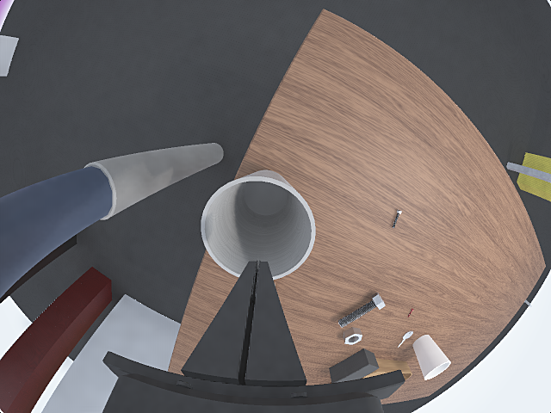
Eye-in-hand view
quick check: the spot at (228,19) or the nut near (350,333) closer to cam?
Answer:
the nut near (350,333)
Please estimate how far the bolt near (396,218) lies from the key near (405,336). Give it in mm.
Answer:
~312 millimetres
what is distance of the cup near (258,224) to the camera
Give it in mm.
Answer:
~239 millimetres
whats closer to the camera the bolt near (396,218) or the block near (354,366)
Answer:
the bolt
How far is the key near (405,336) from me, looking through this camera (mm)?
Answer:
~351 millimetres
